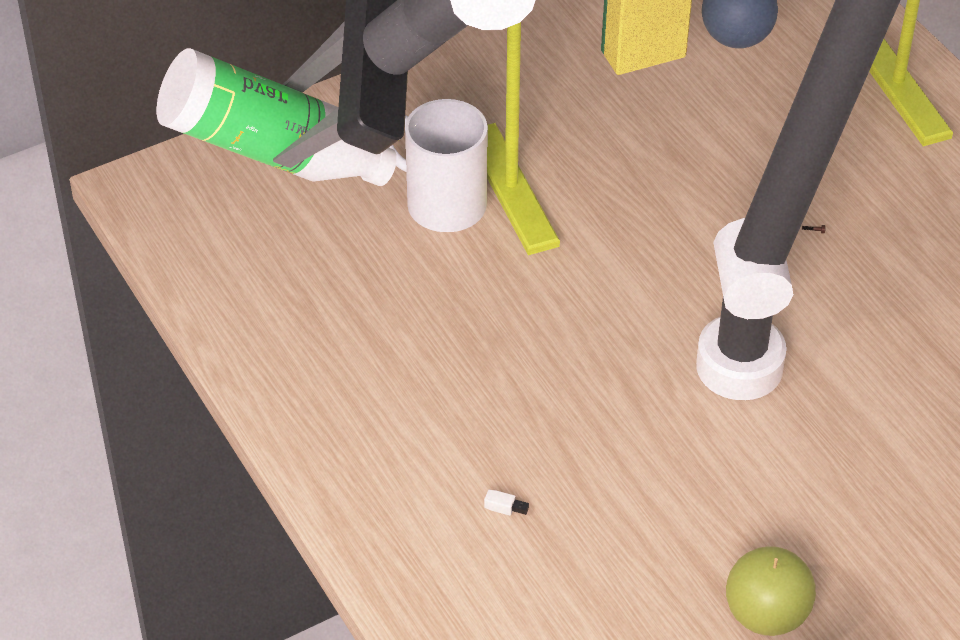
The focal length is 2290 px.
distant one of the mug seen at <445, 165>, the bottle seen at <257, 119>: mug
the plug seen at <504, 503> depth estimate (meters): 1.83
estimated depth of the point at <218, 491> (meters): 2.53
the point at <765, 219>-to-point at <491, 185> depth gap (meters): 0.30
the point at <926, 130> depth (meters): 2.11
